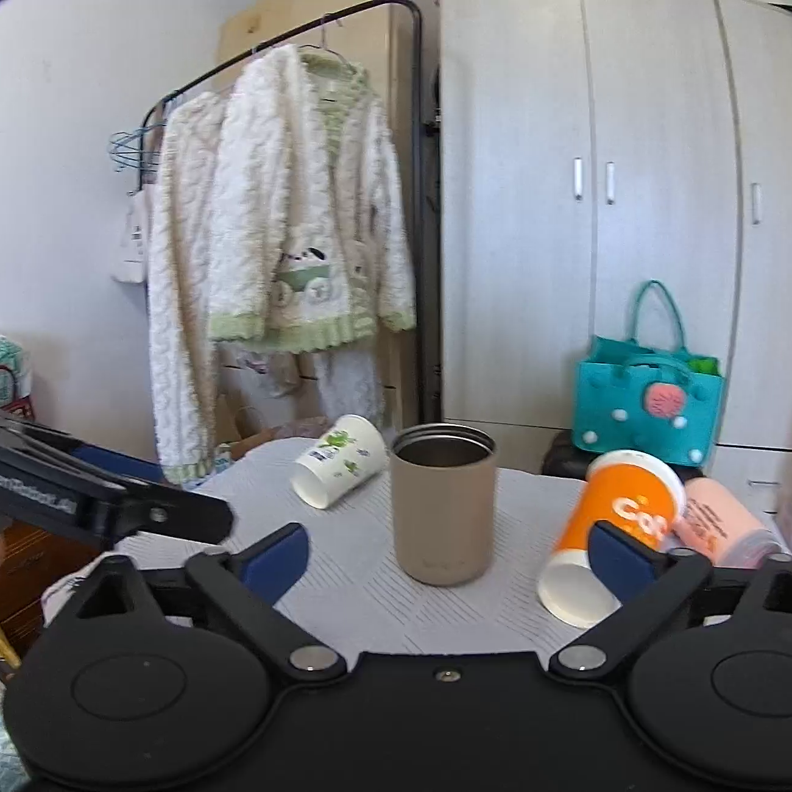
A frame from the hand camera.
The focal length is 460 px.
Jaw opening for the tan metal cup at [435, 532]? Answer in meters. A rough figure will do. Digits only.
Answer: 0.07
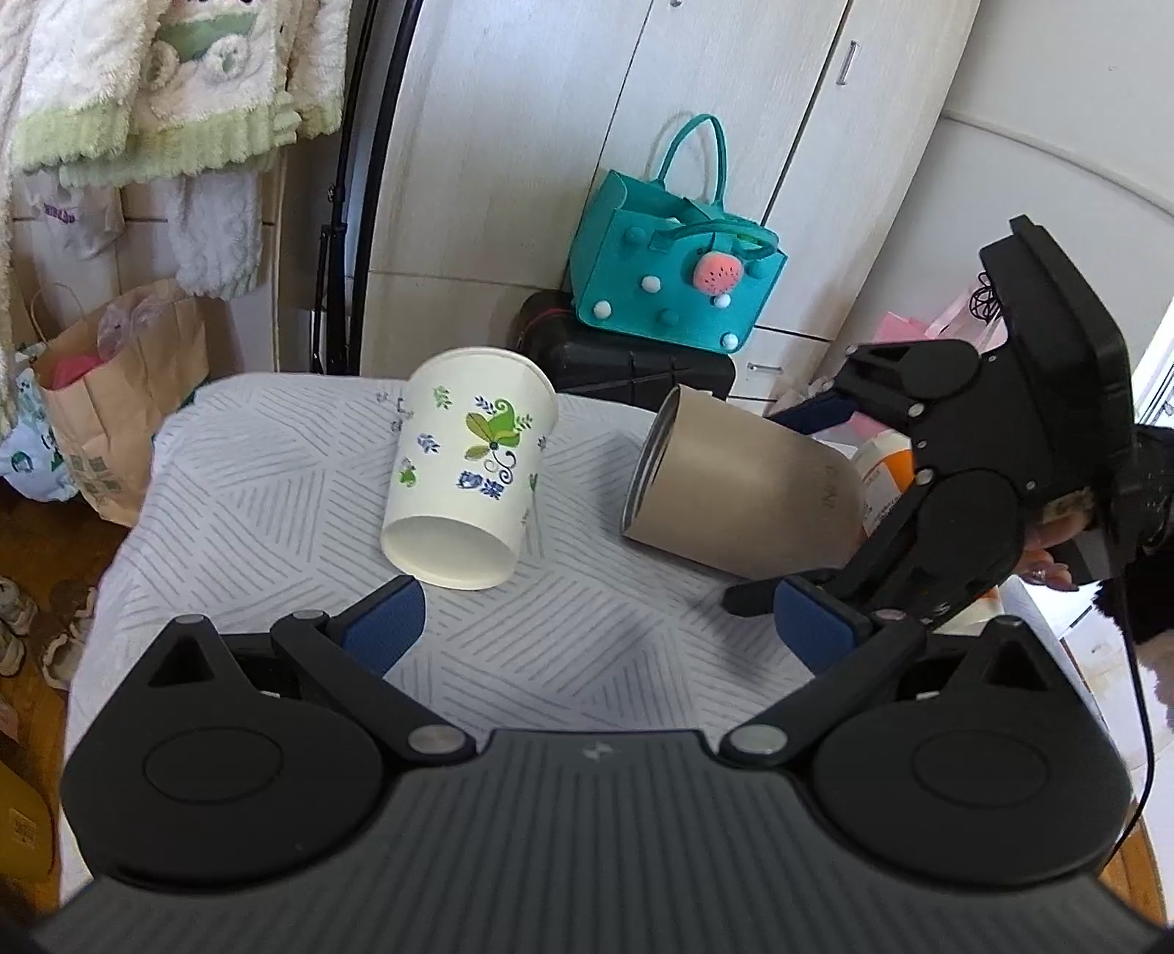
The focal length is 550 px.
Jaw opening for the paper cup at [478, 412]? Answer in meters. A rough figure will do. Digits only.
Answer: 0.05
